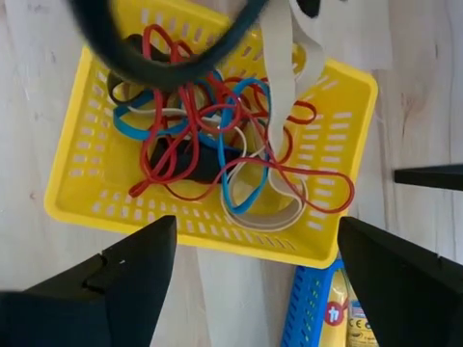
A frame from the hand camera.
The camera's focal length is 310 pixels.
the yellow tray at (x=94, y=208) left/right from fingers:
78 millimetres left
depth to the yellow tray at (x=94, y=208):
156 millimetres
